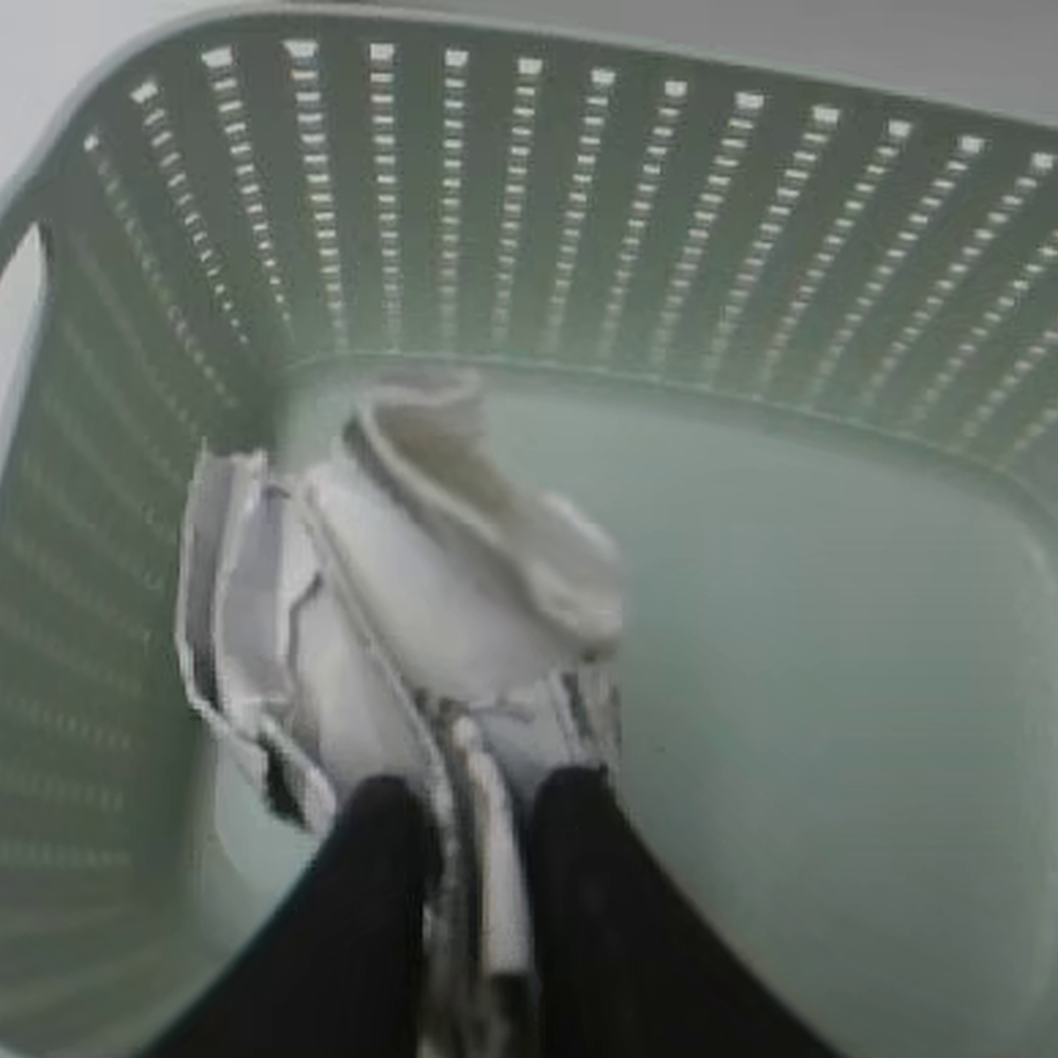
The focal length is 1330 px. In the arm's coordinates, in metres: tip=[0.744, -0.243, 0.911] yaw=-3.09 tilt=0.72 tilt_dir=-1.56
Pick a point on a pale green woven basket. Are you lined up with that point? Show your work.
Pale green woven basket: at (928, 304)
Where the gripper would land if lowered vertically: (454, 944)
Gap right in the image ≈ 0.078 m
Gap up in the image ≈ 0.099 m
Image right, in the arm's axes = (cos(yaw), sin(yaw)) = (cos(-3.09), sin(-3.09)) = (-0.999, -0.052)
Image up, in the arm's axes = (-sin(yaw), cos(yaw)) = (0.052, -0.999)
Move = gap right * image right + gap up * image up = 0.078 * (-0.999, -0.052) + 0.099 * (0.052, -0.999) = (-0.073, -0.103) m
New position = tip + move = (0.744, -0.243) + (-0.073, -0.103) = (0.671, -0.346) m
Length of the move = sqrt((-0.073)^2 + (-0.103)^2) = 0.126 m
Lined up (within 0.02 m)? 0.126 >= 0.02, so no
